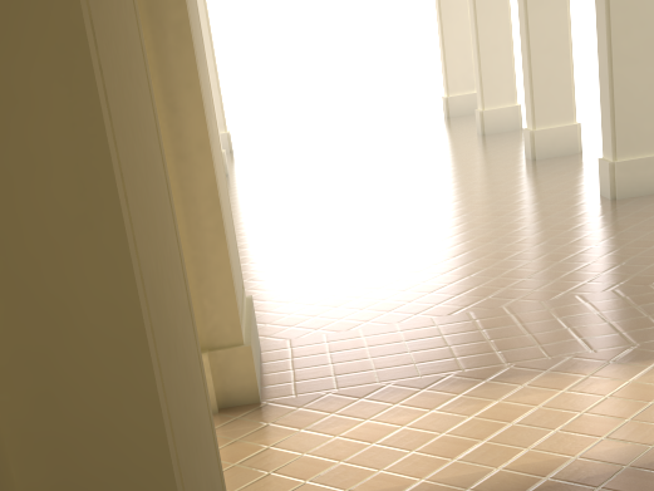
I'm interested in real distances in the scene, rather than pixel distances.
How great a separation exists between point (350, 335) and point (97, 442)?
238 inches

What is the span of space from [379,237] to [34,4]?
1005 cm

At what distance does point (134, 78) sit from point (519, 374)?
450cm

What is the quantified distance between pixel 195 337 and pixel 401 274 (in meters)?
6.67

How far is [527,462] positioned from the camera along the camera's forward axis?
603cm

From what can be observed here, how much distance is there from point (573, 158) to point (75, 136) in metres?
14.1

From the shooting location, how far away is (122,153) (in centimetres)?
308

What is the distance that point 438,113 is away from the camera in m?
25.4

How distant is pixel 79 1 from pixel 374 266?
341 inches

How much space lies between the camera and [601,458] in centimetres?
595

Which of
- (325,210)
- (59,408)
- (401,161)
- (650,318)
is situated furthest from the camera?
(401,161)

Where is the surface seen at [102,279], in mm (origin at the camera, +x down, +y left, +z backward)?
(89, 597, -2917)

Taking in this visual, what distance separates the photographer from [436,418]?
6885 millimetres

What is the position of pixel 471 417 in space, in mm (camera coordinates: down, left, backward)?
(1069, -901, -6823)

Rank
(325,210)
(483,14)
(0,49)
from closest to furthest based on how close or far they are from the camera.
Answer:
(0,49) < (325,210) < (483,14)

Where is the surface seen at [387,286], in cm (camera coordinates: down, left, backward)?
(40, -56, -1043)

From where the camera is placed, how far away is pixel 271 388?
7923 mm

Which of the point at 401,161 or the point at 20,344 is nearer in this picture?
the point at 20,344

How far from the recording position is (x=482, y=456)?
620cm

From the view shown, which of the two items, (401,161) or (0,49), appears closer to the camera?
(0,49)

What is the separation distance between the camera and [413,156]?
1908 centimetres

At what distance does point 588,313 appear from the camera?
342 inches

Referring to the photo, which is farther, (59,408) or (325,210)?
(325,210)
